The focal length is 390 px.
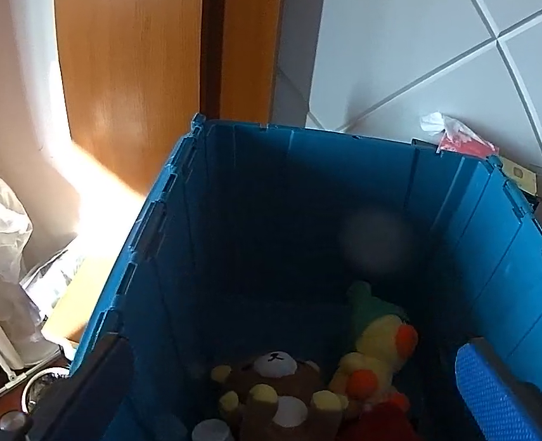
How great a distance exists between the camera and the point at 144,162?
2.448 ft

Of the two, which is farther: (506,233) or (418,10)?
(418,10)

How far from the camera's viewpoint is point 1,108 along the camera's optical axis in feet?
2.934

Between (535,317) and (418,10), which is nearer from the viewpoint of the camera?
(535,317)

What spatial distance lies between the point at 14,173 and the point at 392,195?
1093mm

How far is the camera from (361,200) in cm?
51.6

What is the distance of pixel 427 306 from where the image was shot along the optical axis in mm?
552

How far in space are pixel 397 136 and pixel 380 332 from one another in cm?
47.2

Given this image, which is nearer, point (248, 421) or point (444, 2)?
point (248, 421)

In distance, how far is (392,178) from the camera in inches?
19.46

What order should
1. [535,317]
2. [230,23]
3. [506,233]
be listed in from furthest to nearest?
[230,23] → [506,233] → [535,317]

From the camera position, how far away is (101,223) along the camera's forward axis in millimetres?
1070

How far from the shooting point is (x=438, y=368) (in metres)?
0.482

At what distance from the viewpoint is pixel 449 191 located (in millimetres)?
498

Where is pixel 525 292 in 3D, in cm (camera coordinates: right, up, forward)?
(26.4, -7.4, 33.7)

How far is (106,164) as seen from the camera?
76.4 centimetres

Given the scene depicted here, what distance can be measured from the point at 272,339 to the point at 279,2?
53.2 cm

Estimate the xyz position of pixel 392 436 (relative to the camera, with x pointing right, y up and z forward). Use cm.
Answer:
(13.0, -23.7, 36.4)

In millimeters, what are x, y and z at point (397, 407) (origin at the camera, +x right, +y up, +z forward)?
(147, -219, 402)

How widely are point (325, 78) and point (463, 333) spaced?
0.544 m

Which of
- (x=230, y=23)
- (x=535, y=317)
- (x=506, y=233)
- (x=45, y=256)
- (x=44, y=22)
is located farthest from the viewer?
(x=45, y=256)

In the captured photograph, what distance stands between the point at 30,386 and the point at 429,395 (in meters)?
1.234

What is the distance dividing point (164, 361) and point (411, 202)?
14.83 inches
